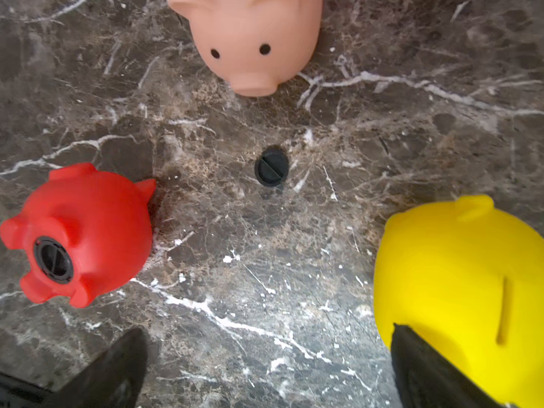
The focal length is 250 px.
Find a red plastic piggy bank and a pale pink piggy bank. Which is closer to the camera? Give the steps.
Red plastic piggy bank: pixel (80, 229), depth ≈ 21.1 cm
Pale pink piggy bank: pixel (253, 15), depth ≈ 15.5 cm
Comparison: 15.5 < 21.1
Answer: pale pink piggy bank
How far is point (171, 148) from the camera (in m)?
0.288
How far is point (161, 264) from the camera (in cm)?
30.1
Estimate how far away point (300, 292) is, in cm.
25.6
